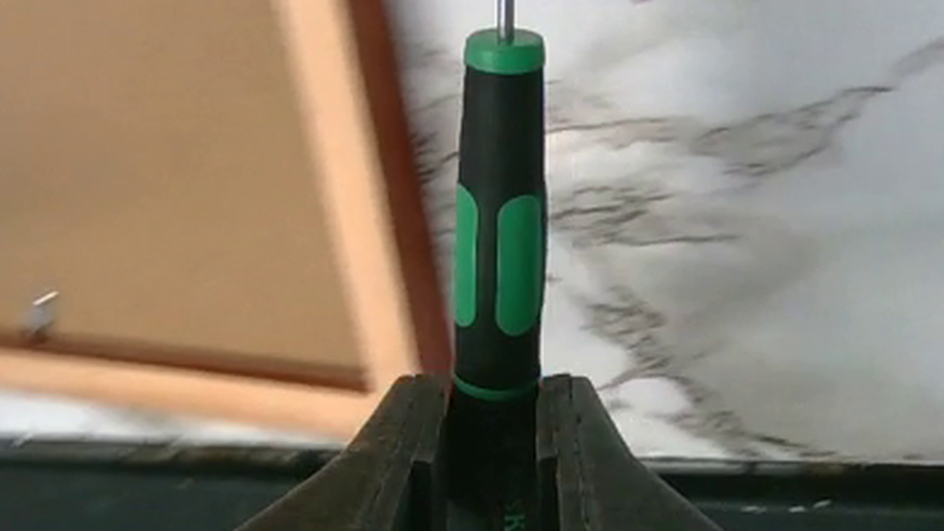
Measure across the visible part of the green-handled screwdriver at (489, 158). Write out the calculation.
Physical size ≈ 1.1 cm
Opposite edges: (460, 158), (542, 160)
Apparent size = √((542 − 460)² + (160 − 158)²) = 82 px
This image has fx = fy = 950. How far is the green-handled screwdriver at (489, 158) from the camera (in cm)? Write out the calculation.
Distance = focal length × physical size / apparent size = 950 × 1.1 / 82 = 12.7 cm
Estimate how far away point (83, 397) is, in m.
0.271
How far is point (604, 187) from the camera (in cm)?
20.0
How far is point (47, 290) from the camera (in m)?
0.274
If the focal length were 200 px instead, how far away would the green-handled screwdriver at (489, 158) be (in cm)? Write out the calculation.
Distance = focal length × physical size / apparent size = 200 × 1.1 / 82 = 2.7 cm
